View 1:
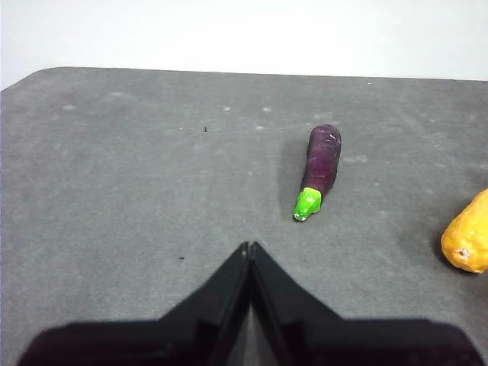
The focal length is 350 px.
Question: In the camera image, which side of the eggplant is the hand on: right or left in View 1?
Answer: left

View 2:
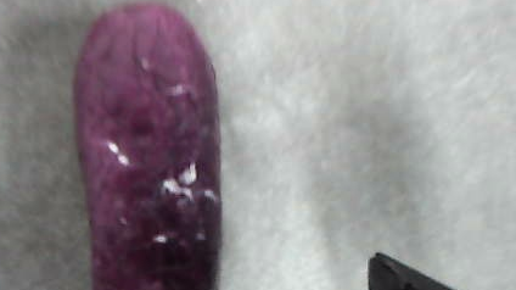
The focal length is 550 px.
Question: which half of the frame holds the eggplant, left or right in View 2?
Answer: left

